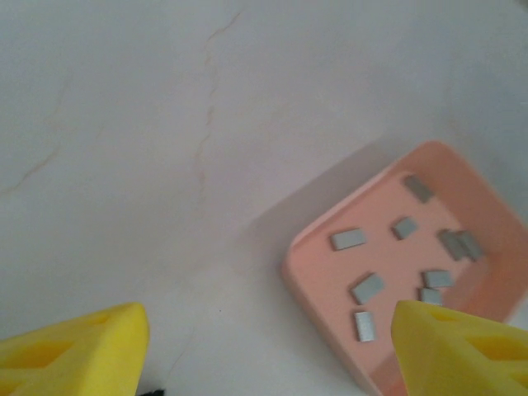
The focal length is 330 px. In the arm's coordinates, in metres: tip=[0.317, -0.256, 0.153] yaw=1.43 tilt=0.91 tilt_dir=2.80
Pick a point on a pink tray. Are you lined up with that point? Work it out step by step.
Pink tray: pixel (319, 274)
Where the gripper would land if lowered straight down: (221, 336)
Error right in the image ≈ 0.072 m
Error up in the image ≈ 0.043 m
Image right, in the arm's axes = (cos(yaw), sin(yaw)) = (cos(1.43), sin(1.43)) = (0.140, 0.990)
Image up, in the arm's axes = (-sin(yaw), cos(yaw)) = (-0.990, 0.140)
Move = error right × image right + error up × image up = 0.072 × (0.140, 0.990) + 0.043 × (-0.990, 0.140) = (-0.032, 0.077) m
New position = tip + move = (0.317, -0.256) + (-0.032, 0.077) = (0.285, -0.179) m
Distance to move = √((-0.032)² + 0.077²) = 0.083 m
Lined up (within 0.02 m)? 0.083 ≥ 0.02, so no
